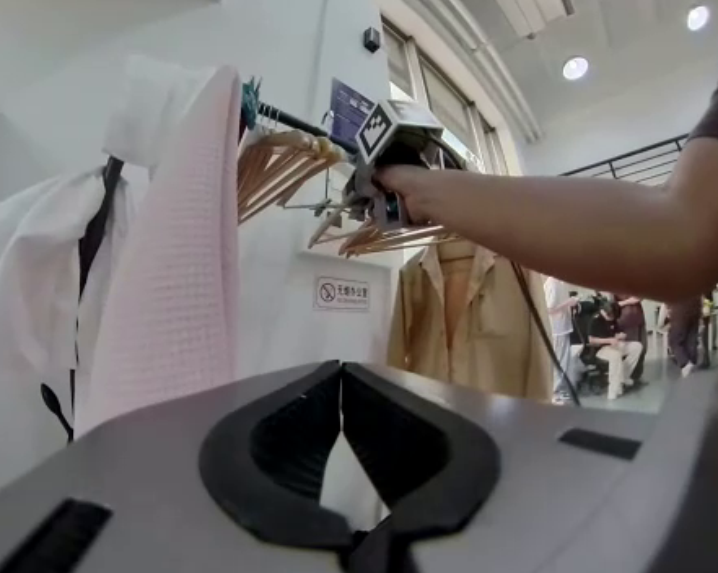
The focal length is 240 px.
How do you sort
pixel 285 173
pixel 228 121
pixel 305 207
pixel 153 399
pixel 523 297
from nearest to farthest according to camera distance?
pixel 153 399
pixel 228 121
pixel 285 173
pixel 523 297
pixel 305 207

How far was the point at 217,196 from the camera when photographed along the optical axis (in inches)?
5.15

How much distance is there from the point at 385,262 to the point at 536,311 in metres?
0.599

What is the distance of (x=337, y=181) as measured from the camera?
86.4cm

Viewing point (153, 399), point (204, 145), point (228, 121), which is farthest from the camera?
point (228, 121)

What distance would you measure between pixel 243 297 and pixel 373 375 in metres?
0.658

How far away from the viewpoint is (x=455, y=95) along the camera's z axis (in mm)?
3129

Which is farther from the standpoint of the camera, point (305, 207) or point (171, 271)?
point (305, 207)

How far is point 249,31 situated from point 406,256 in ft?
4.090

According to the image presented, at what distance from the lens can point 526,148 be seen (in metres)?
4.098

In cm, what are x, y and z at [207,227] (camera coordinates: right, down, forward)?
(-8.7, -3.2, 12.3)

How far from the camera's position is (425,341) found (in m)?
0.848

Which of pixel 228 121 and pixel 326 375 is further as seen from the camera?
pixel 228 121

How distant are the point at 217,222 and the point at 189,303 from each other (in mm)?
52

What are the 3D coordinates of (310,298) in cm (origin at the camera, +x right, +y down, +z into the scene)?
(-16.2, 4.3, 81.7)

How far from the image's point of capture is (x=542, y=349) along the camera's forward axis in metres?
0.606

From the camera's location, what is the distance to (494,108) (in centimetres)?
330.0

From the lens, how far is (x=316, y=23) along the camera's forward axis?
87.1 cm

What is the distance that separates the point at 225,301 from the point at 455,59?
14.113 ft

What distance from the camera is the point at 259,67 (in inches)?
26.86

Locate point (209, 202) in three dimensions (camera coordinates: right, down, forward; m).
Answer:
(-0.089, -0.047, 0.125)

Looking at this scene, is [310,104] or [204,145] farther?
[310,104]

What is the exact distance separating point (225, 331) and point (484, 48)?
15.488 feet
